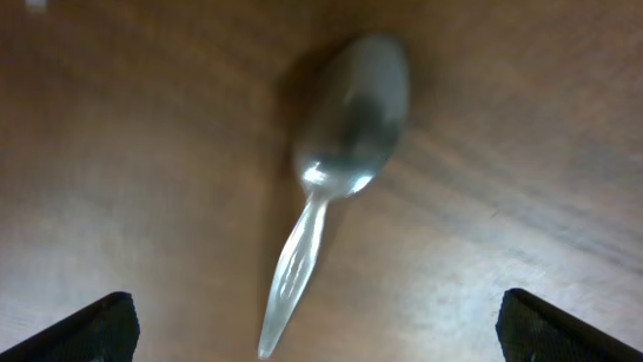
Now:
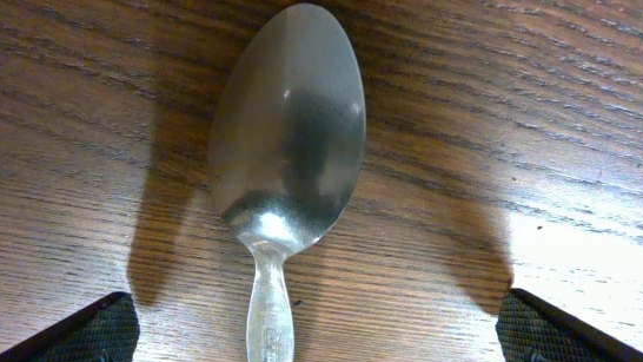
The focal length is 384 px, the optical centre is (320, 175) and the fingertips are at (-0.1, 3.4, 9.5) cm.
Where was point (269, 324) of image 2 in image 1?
[300, 251]
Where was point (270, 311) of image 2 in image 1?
[305, 238]
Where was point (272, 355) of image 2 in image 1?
[294, 275]
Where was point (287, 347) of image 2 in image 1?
[307, 270]
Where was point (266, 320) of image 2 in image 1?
[300, 247]
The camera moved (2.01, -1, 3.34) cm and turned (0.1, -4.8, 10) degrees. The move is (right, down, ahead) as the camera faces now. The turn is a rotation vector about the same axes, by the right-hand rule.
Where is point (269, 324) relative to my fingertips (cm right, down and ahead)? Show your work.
Match in image 1: (300, 251)
Lens distortion: small
With the camera's turn undone = (300, 251) rotated by (-0.1, 4.8, -10) degrees = (346, 251)
Disparity in x = 346 − 269 = 77 px
Pixels from centre = 346 − 320 = 26 px
Depth = (focal length × move right − pixels from centre × move ahead) / disparity = (384 × 2.01 − 26 × 3.34) / 77 = (771.84 − 86.84) / 77 = 685 / 77 = 8.9 cm
Right of the camera = (x − centre x) × depth / focal length = (269 − 320) × 8.9 / 384 = -1.2 cm
Down from the camera = (y − centre y) × depth / focal length = (324 − 175) × 8.9 / 384 = 3.5 cm
Offset = (right, down, depth) − fingertips = (-1.2, 3.5, 8.9) − (-0.1, 3.4, 9.5) = (-1.1, 0.1, -0.6) cm
Between the fingers? yes
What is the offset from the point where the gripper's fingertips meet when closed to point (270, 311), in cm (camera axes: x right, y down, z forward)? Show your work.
Match in image 1: (305, 238)
Lens distortion: small
With the camera's turn undone = (305, 238) rotated by (-0.1, 4.8, -10) degrees = (348, 238)
Disparity in x = 348 − 270 = 78 px
Pixels from centre = 348 − 320 = 28 px
Depth = (focal length × move right − pixels from centre × move ahead) / disparity = (384 × 2.01 − 28 × 3.34) / 78 = (771.84 − 93.52) / 78 = 678.32 / 78 = 8.7 cm
Right of the camera = (x − centre x) × depth / focal length = (270 − 320) × 8.7 / 384 = -1.1 cm
Down from the camera = (y − centre y) × depth / focal length = (311 − 175) × 8.7 / 384 = 3.1 cm
Offset = (right, down, depth) − fingertips = (-1.1, 3.1, 8.7) − (-0.1, 3.4, 9.5) = (-1.0, -0.3, -0.8) cm
Between the fingers? yes
